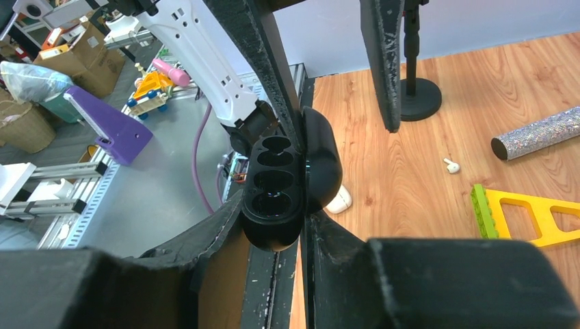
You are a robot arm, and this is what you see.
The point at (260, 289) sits 45.7 centimetres from the camera.
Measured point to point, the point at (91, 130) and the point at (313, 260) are 297.2 centimetres apart.
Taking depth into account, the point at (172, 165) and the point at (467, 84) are 65.1 centimetres apart.
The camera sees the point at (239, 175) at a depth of 60.6 centimetres.
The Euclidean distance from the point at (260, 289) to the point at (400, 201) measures 26.2 centimetres.
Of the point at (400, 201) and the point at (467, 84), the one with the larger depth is the point at (467, 84).
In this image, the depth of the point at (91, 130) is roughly 250.8 centimetres.
